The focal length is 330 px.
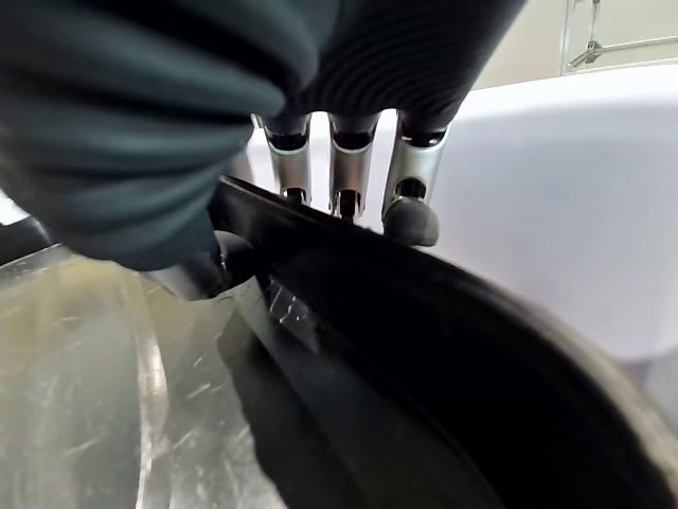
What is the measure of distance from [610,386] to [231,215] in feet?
0.373

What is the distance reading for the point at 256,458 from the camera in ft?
0.467

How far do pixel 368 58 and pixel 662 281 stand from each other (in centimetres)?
22.1

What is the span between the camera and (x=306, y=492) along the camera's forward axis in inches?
5.16

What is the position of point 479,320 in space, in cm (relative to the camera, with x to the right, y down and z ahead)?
(3.0, 1.0, 6.4)

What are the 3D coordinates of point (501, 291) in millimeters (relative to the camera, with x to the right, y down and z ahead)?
(34, 4, 63)

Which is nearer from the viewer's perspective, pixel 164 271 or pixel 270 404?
pixel 164 271

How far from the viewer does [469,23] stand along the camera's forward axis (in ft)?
0.191

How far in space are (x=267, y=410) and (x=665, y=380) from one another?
18.9 centimetres

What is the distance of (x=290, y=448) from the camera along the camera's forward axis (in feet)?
0.459

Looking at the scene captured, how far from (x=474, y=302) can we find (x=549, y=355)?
14 millimetres

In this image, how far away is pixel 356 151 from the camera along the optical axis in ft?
0.438

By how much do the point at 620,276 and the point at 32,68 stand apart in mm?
264

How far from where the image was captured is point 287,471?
0.444 ft

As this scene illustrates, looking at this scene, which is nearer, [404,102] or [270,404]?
[404,102]

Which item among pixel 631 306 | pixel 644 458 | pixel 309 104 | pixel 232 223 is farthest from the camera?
pixel 631 306

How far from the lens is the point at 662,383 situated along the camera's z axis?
6.16 inches

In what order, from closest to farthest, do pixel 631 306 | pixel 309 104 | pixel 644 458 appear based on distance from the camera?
pixel 644 458
pixel 309 104
pixel 631 306

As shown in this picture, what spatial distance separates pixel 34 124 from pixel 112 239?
2.8 centimetres

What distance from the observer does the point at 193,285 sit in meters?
0.104

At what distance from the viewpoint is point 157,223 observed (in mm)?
74

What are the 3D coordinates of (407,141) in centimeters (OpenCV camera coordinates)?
(2.8, -4.3, 11.3)

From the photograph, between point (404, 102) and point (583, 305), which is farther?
point (583, 305)
